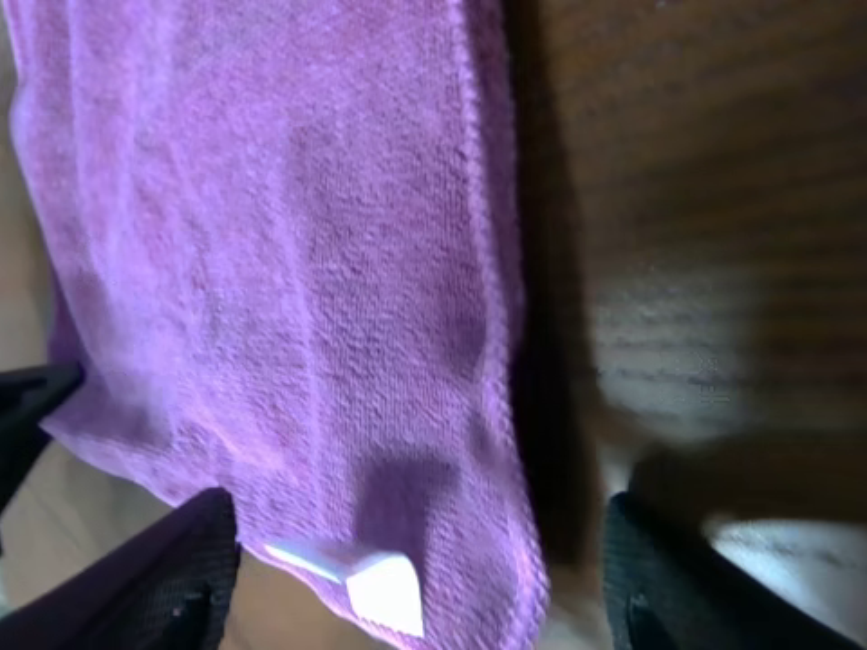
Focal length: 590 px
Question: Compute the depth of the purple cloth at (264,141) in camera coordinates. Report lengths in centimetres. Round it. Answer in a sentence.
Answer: It's 14 centimeters away.

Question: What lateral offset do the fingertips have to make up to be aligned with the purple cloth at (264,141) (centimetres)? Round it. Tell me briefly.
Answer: 4 centimeters to the left or so.

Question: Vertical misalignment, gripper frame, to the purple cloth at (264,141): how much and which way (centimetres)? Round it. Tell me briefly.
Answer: Estimate: 5 centimeters up.

